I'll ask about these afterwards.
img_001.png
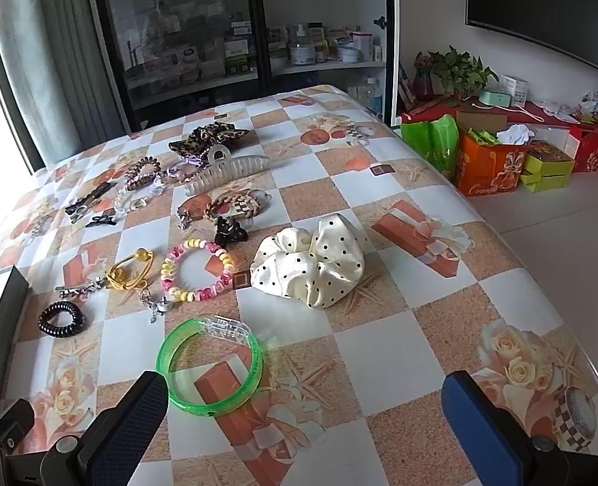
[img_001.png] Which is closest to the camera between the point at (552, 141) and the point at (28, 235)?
the point at (28, 235)
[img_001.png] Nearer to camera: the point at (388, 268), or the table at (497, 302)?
the table at (497, 302)
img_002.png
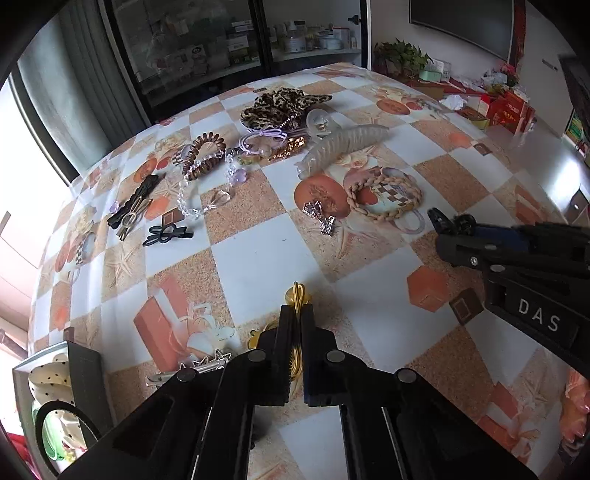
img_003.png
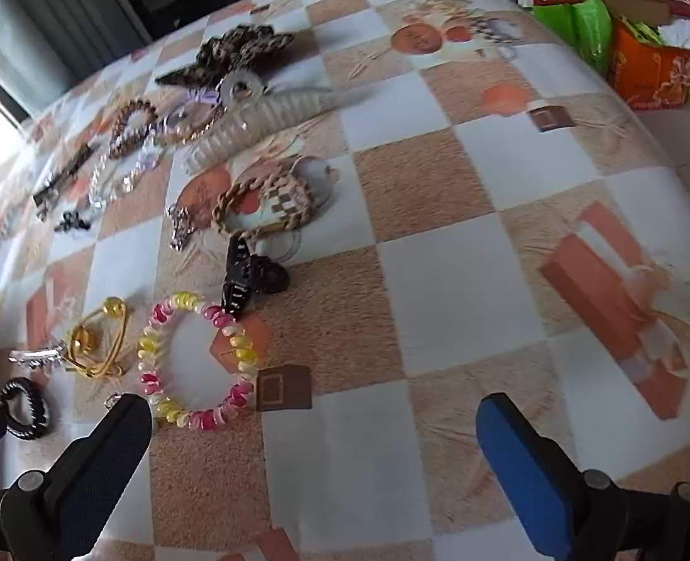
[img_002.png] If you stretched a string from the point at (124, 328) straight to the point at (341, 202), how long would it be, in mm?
200 mm
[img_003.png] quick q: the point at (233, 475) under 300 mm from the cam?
yes
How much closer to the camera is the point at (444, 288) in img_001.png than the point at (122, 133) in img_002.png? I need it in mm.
161 mm
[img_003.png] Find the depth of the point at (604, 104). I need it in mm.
185 mm
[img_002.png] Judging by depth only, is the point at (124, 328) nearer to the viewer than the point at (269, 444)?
no
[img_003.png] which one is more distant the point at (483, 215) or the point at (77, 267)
the point at (77, 267)
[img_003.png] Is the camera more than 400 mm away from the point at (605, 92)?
no
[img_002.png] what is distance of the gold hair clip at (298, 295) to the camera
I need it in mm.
127 mm
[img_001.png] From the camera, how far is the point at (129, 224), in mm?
354 mm
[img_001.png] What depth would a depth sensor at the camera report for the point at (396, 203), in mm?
320 mm
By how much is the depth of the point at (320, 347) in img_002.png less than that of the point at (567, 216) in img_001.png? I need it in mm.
1107 mm
